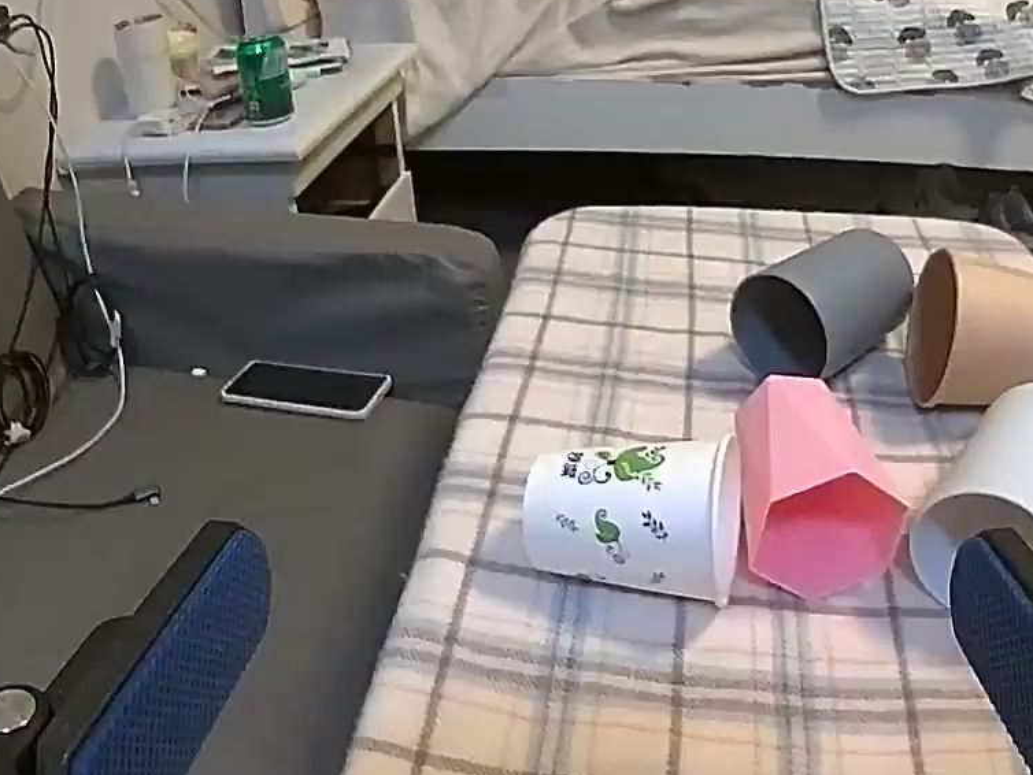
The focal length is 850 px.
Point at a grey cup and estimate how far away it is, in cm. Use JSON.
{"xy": [825, 303], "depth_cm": 43.9}
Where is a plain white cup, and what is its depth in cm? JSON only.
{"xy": [1017, 501], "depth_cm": 29.0}
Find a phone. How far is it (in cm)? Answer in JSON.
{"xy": [307, 389], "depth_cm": 78.5}
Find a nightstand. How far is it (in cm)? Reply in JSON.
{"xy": [256, 138], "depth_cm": 96.7}
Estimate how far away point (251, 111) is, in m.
0.989
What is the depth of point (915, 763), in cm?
26.5
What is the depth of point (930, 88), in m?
1.359
